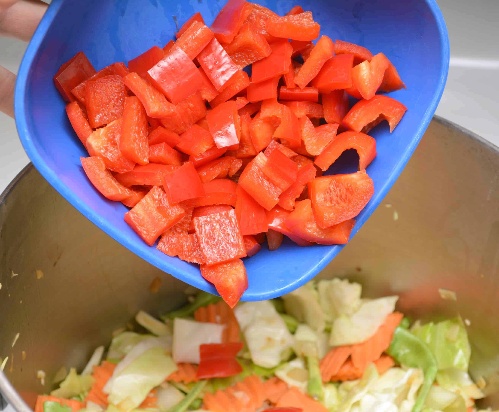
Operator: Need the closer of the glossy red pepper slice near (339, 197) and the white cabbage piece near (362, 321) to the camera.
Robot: The glossy red pepper slice.
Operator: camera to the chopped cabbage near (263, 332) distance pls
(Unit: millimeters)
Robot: 389 mm.
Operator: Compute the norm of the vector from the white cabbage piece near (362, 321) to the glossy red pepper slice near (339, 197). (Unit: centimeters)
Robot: 13.5 cm.
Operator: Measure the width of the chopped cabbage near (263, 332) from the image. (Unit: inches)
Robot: 0.9 in.
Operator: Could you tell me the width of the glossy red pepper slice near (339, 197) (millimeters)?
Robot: 26 mm.
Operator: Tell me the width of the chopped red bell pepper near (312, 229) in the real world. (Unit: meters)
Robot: 0.016 m.
